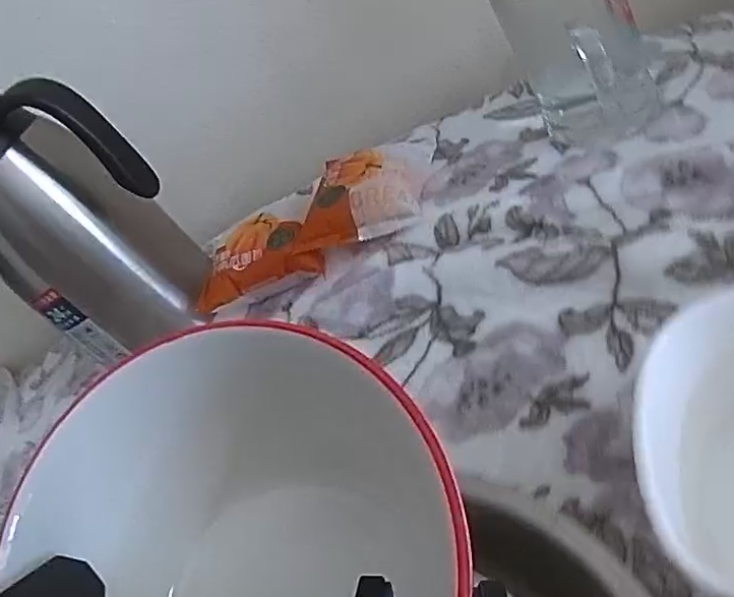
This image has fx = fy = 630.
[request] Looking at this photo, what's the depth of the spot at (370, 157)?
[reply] Roughly 42.2 cm.
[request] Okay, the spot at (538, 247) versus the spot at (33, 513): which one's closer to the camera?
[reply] The spot at (33, 513).
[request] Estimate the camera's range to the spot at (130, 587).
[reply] Roughly 14.4 cm.
